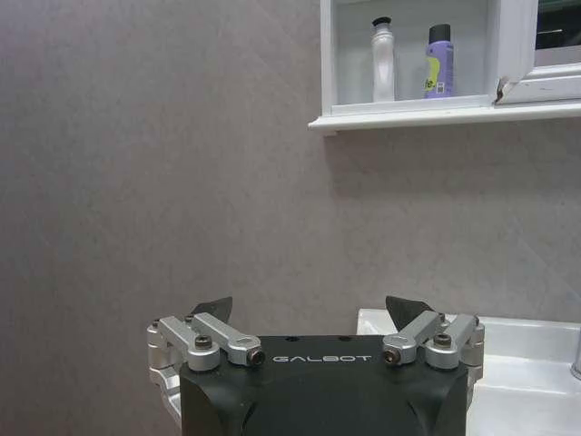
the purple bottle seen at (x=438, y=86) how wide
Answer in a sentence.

The breadth of the purple bottle seen at (x=438, y=86) is about 4.1 centimetres.

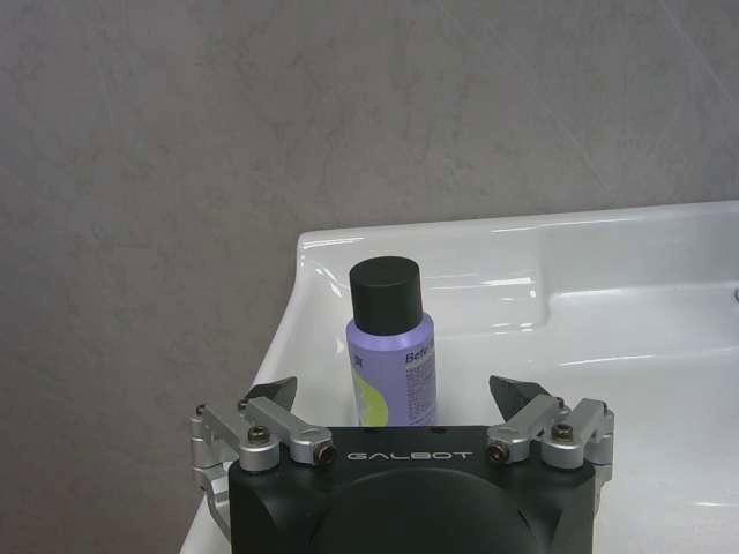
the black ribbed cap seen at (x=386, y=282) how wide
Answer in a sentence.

The breadth of the black ribbed cap seen at (x=386, y=282) is about 3.2 centimetres.

